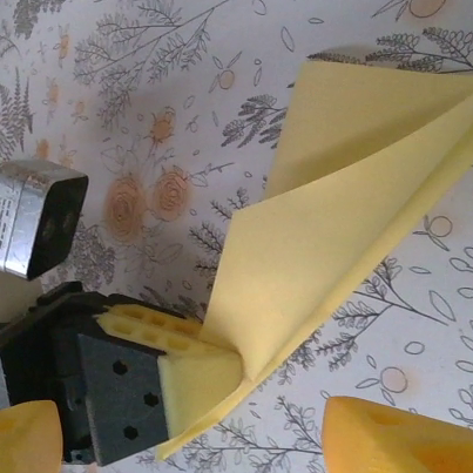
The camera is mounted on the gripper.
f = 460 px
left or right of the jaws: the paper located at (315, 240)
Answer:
right
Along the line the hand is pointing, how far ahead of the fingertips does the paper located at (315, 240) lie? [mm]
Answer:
78
